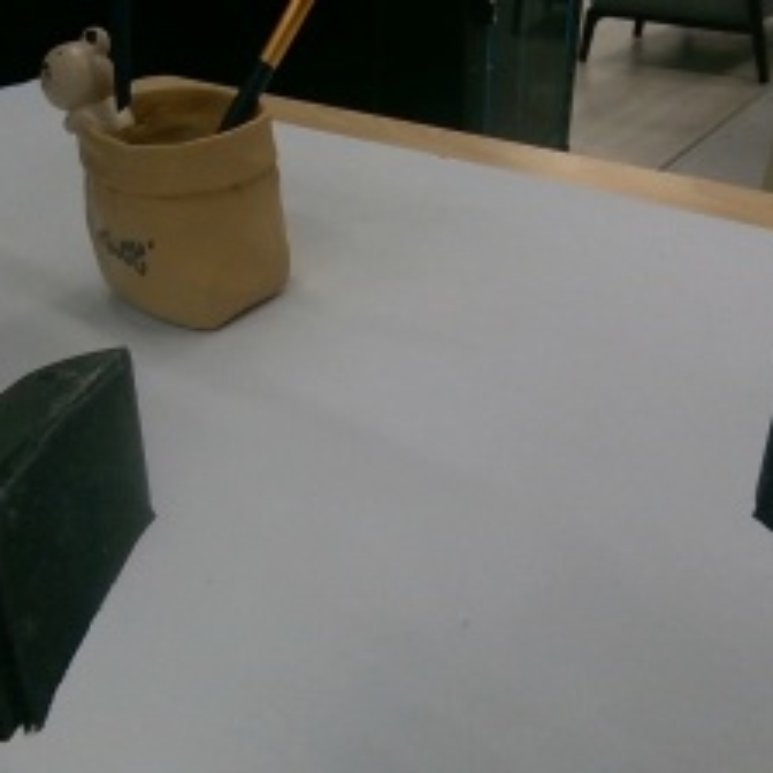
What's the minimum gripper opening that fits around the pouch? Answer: Best guess: 0.077 m.
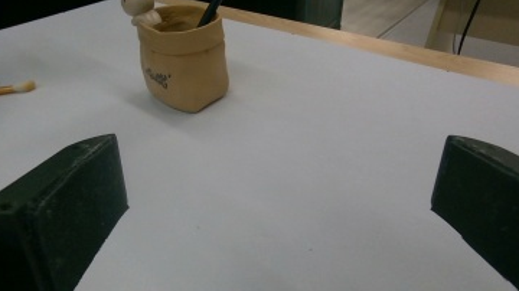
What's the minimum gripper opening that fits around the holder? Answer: Best guess: 0.074 m.
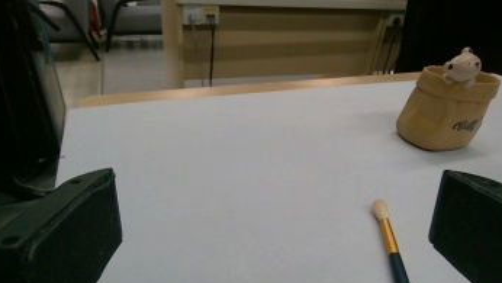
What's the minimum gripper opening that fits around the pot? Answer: Best guess: 0.076 m.
